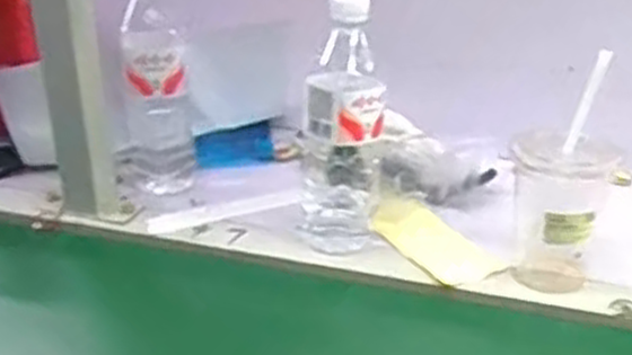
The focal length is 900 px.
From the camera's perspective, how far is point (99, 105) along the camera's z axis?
870 mm

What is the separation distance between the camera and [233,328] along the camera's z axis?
783 millimetres

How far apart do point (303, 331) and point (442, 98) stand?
0.404 metres

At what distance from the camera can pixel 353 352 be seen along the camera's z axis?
0.753 meters

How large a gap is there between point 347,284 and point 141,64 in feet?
0.926

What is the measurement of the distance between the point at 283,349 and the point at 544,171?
0.268 meters

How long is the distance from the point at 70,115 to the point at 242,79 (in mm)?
200

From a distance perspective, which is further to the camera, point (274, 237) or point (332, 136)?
point (274, 237)

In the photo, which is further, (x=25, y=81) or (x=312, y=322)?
(x=25, y=81)

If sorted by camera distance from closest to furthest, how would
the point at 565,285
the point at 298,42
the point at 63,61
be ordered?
the point at 565,285, the point at 63,61, the point at 298,42

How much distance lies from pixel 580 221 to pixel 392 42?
393mm

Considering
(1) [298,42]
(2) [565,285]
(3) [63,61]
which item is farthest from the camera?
(1) [298,42]

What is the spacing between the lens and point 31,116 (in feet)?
3.017

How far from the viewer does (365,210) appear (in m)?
0.813

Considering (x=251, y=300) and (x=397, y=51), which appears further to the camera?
(x=397, y=51)

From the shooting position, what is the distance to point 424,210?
0.890 m

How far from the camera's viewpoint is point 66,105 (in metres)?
0.860

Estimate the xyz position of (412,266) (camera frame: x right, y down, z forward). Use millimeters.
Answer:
(89, 82, 815)

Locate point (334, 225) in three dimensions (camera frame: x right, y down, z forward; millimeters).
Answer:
(18, 45, 819)

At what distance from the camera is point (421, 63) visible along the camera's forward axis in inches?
41.38

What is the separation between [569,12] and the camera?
99.0 centimetres

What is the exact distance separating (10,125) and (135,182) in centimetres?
13.6

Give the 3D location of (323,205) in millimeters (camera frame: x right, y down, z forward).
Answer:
(7, 26, 815)
